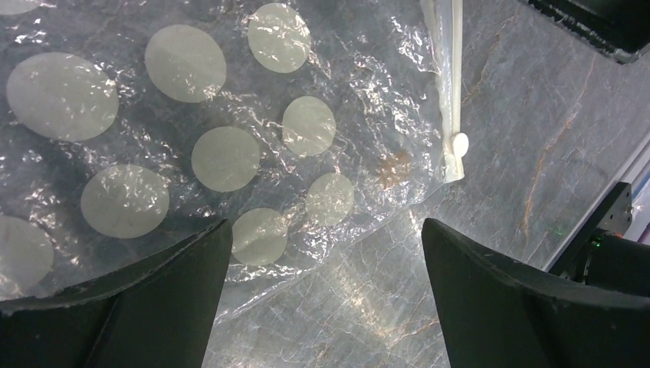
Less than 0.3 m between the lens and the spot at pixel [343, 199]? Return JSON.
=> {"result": true}
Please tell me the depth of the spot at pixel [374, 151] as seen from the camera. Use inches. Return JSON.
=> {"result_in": 7.4}
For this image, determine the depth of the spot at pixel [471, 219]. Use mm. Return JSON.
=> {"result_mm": 248}
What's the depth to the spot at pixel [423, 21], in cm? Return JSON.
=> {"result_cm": 18.6}
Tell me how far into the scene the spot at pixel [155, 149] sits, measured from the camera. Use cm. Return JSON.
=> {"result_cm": 13.1}
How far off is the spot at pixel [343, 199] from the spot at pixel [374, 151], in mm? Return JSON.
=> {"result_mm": 32}
